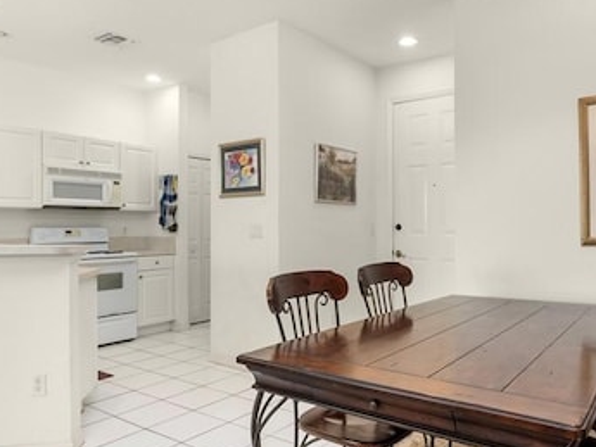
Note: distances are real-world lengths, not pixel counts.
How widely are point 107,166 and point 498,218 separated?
4.06 m

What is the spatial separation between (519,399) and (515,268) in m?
2.04

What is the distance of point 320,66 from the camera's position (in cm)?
417

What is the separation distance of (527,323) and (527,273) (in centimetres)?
101

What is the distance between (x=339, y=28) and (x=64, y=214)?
11.3 ft

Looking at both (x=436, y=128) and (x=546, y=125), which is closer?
(x=546, y=125)

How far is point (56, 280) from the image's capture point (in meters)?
2.70

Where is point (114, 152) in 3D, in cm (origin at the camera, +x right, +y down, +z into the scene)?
(-187, -74, 551)

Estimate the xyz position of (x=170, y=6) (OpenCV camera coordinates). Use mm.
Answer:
(-881, -1547, 3714)

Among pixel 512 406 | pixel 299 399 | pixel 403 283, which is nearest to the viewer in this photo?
pixel 512 406

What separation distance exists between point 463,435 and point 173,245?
496 cm

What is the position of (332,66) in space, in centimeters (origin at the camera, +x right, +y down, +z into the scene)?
(32, -135, 428)

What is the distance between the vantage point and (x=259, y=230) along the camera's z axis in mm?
3963

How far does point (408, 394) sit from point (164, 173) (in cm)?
514

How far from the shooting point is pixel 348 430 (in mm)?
1725

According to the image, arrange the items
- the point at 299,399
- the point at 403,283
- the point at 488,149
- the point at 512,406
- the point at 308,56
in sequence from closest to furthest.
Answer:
the point at 512,406 → the point at 299,399 → the point at 403,283 → the point at 488,149 → the point at 308,56

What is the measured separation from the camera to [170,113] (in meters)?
5.87

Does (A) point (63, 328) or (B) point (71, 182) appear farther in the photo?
(B) point (71, 182)

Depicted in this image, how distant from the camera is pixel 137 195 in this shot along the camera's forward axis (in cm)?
571

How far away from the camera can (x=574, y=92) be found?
2738mm

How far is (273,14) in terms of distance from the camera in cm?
373

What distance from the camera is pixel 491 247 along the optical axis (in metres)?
3.04

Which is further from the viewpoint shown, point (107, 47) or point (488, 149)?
point (107, 47)
